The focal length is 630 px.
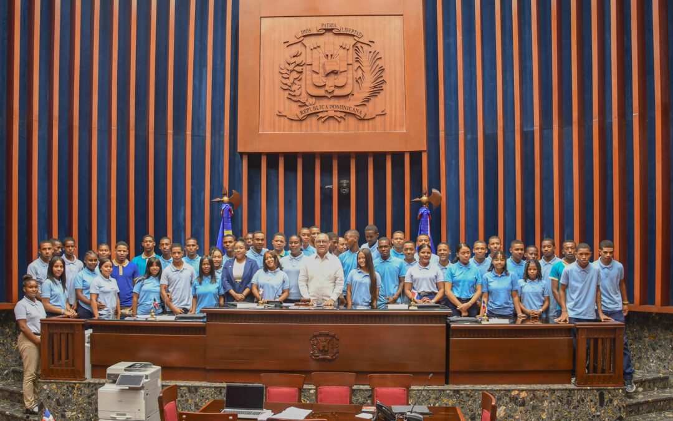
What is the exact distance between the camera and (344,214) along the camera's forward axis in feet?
29.5

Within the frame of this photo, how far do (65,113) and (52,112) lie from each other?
188 mm

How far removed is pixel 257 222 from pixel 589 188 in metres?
4.39

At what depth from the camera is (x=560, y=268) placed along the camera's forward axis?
6004 millimetres

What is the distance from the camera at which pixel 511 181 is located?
8.36 m

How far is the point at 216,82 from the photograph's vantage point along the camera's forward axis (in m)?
8.80

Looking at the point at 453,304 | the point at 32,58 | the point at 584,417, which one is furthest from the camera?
the point at 32,58

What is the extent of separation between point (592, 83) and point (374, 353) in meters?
4.54

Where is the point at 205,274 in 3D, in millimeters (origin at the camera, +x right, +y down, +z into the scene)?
(-1293, 629, 6223)

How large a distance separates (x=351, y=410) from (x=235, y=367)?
1657mm

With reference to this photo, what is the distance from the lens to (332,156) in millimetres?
8836

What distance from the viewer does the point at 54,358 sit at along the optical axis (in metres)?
5.51

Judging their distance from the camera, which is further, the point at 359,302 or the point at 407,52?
the point at 407,52

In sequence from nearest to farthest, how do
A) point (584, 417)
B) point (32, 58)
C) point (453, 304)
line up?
point (584, 417) → point (453, 304) → point (32, 58)

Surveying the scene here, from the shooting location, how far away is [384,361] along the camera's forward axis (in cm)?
532

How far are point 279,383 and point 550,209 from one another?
486 centimetres

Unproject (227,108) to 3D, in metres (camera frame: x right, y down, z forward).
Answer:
(-1.52, -1.42, 8.71)

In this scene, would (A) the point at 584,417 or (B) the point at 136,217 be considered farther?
(B) the point at 136,217

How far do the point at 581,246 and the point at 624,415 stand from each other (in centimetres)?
145

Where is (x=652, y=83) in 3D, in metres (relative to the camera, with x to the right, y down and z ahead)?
(3.54, -1.42, 7.03)

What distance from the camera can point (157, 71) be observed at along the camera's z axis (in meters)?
8.72

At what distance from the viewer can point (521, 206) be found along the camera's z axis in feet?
26.9

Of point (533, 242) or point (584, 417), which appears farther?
point (533, 242)
